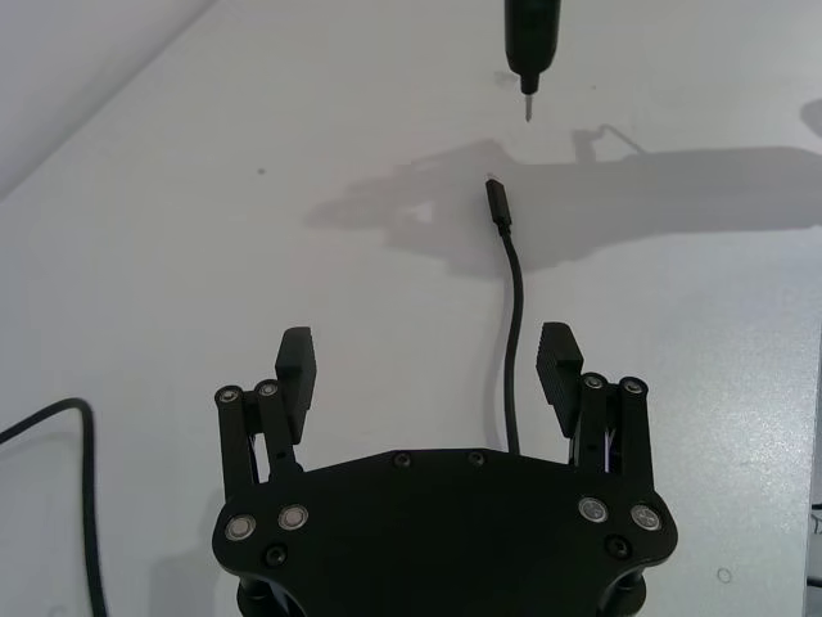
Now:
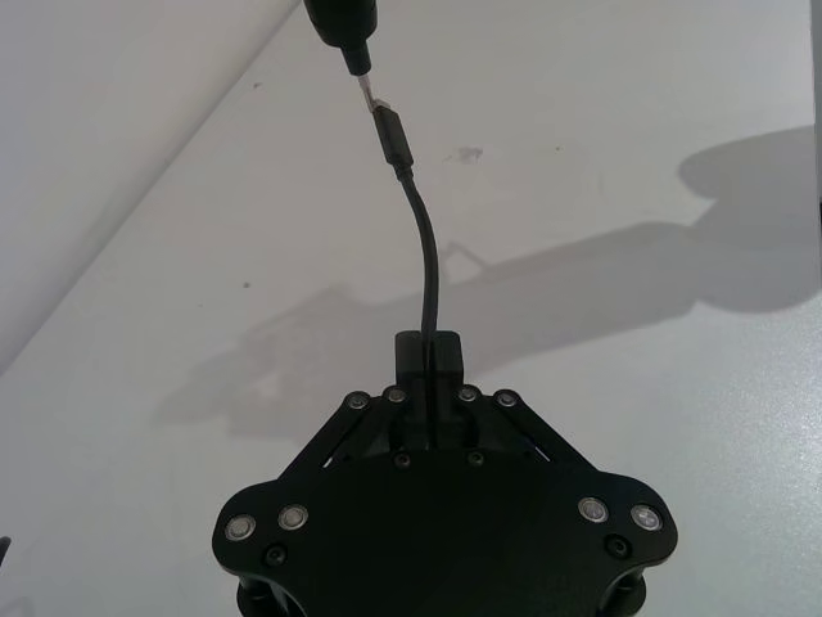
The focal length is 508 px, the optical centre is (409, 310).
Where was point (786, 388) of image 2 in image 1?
[793, 330]
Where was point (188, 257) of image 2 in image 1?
[201, 137]
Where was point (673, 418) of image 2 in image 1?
[688, 343]
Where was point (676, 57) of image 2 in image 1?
[727, 20]
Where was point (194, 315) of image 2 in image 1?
[207, 194]
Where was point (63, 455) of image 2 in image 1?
[55, 313]
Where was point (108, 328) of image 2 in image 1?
[109, 194]
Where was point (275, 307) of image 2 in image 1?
[297, 197]
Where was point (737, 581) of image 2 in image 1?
[730, 483]
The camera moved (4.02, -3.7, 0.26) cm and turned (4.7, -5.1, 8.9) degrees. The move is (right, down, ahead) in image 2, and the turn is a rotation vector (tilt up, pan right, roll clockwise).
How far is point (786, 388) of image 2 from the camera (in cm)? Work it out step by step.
Same point in image 1: (793, 330)
Lens distortion: small
Corrected for the turn = (793, 330) rotated by (-4.7, 5.1, -8.9) degrees = (872, 307)
Shift in x = 872 - 786 = 86 px
Pixels from centre = 872 - 409 = 463 px
Depth = (focal length · move right - pixels from centre · move ahead) / shift = (508 · 4.02 - 463 · 0.26) / 86 = (2042.16 - 120.38) / 86 = 1921.78 / 86 = 22.3 cm
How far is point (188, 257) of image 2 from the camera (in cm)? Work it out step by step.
Same point in image 1: (201, 137)
Lens distortion: small
Corrected for the turn = (201, 137) rotated by (-4.7, 5.1, -8.9) degrees = (236, 216)
Shift in x = 236 - 188 = 48 px
Pixels from centre = 236 - 409 = -173 px
Depth = (focal length · move right - pixels from centre · move ahead) / shift = (508 · 4.02 - (-173) · 0.26) / 48 = (2042.16 - (-44.98)) / 48 = 2087.14 / 48 = 43.5 cm
